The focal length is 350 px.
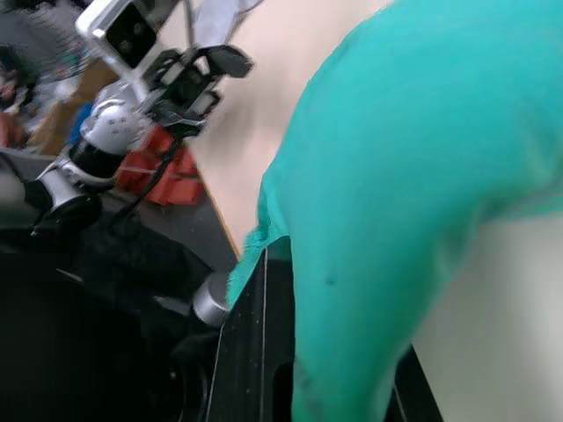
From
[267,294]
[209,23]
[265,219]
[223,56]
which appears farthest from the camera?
[209,23]

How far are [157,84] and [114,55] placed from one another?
4.3 cm

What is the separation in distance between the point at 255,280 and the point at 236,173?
1.035 feet

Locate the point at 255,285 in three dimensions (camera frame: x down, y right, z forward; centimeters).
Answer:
(1.5, -0.5, 6.8)

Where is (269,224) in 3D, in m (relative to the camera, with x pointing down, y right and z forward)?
(0.006, -0.004, 0.117)

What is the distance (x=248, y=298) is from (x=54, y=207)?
39.0cm

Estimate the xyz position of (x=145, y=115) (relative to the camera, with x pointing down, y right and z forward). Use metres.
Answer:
(-0.091, -0.135, 0.338)

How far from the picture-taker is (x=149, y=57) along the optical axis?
1.045ft

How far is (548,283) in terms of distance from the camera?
0.589ft

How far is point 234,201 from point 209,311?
0.176 m

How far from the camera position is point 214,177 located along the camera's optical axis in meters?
0.403

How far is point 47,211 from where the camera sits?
0.372 meters

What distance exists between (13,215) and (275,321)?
408 millimetres

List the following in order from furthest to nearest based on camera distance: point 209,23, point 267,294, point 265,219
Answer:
point 209,23 → point 265,219 → point 267,294

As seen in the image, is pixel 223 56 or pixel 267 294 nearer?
pixel 267 294

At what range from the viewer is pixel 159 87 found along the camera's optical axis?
321 mm

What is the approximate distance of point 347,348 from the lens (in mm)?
72

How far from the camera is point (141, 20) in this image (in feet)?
0.964

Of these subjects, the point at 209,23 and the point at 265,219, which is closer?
the point at 265,219

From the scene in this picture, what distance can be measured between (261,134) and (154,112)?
10.8cm

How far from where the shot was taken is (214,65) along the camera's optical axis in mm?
320

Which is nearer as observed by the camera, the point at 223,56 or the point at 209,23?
the point at 223,56

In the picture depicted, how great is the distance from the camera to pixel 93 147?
1.257ft
